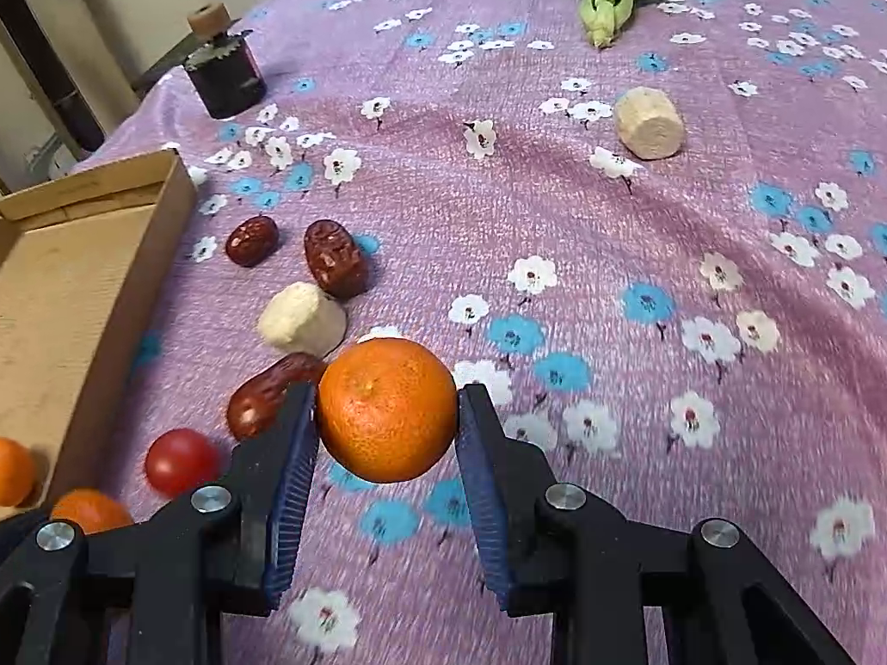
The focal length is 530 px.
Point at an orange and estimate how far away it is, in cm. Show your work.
Location: (385, 397)
Opposite edges: (387, 337), (387, 482)
Apparent size = 482 − 337 = 145 px
Actual size ≈ 3.3 cm
Depth = focal length × actual size / apparent size = 530 × 3.3 / 145 = 12.1 cm
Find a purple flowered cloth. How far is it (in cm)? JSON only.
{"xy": [797, 330], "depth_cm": 15.8}
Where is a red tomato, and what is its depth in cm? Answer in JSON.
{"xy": [180, 463], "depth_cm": 18.1}
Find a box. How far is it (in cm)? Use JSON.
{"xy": [27, 338], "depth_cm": 28.7}
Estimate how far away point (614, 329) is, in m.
0.19
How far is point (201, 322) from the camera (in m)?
0.27
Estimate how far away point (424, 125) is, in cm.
30.6
